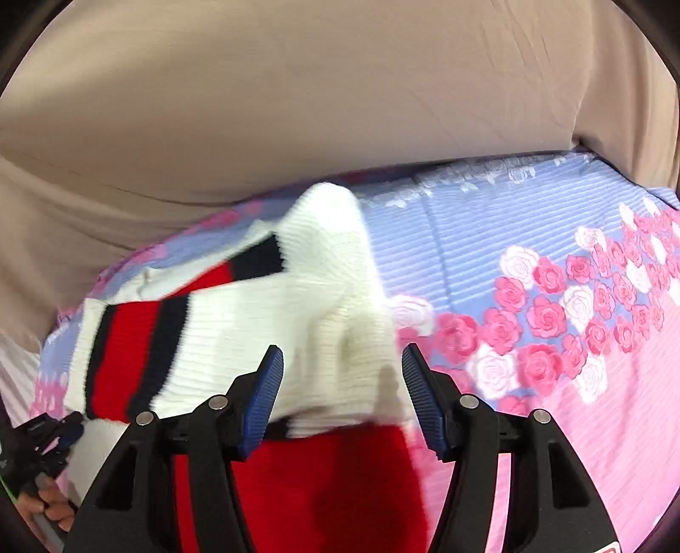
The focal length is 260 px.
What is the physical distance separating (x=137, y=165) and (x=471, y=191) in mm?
357

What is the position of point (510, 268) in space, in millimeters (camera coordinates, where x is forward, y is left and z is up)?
(197, -147, 17)

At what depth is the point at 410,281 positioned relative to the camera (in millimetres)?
220

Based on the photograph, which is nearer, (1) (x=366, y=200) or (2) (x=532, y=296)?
(2) (x=532, y=296)

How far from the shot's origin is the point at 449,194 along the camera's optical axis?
0.874ft

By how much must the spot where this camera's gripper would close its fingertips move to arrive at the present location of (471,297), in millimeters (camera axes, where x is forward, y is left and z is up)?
(66, -103, 29)

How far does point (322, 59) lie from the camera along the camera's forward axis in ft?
0.443

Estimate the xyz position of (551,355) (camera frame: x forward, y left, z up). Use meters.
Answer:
(0.147, -0.156, -0.050)

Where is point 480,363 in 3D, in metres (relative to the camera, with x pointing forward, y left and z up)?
(0.166, -0.100, -0.054)

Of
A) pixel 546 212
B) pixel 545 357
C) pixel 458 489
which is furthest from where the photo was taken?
pixel 546 212

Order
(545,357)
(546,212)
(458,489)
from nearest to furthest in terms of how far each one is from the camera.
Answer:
(458,489) < (545,357) < (546,212)

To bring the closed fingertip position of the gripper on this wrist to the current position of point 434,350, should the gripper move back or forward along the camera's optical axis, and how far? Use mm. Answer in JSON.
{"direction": "forward", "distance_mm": 53}

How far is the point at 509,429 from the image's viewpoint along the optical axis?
0.207 feet

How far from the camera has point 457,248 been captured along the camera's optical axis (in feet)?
0.745

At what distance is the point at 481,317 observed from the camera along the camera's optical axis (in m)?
0.185

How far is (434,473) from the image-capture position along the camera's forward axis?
0.428ft

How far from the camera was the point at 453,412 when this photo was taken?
7.2 cm

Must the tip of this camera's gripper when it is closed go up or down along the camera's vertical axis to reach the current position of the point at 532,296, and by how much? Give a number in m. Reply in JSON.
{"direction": "up", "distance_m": 0.029}

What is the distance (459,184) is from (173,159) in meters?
0.308

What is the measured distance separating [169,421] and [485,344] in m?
0.195

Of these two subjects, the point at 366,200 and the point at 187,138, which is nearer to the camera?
the point at 187,138

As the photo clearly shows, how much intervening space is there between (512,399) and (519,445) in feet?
0.349

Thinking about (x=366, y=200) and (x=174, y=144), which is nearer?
(x=174, y=144)

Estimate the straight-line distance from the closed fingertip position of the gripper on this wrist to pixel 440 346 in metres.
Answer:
0.090

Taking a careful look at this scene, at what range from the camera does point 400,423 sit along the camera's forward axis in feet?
0.492

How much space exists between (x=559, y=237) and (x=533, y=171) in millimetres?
114

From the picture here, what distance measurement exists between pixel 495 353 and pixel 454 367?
34 mm
